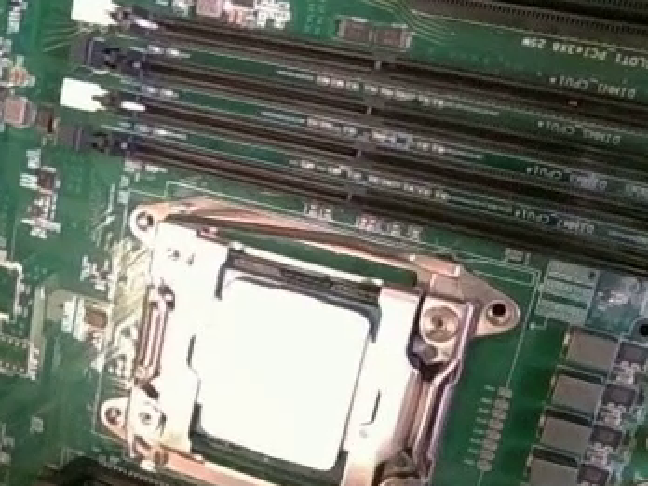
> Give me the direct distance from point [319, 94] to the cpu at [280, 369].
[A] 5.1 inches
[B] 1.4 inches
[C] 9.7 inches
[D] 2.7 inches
D
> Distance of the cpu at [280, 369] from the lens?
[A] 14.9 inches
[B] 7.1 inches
B
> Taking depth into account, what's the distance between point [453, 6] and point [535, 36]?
0.8 inches
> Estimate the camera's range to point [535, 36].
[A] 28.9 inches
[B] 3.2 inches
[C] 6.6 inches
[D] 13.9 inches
C
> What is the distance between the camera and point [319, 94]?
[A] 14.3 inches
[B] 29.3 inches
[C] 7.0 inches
C
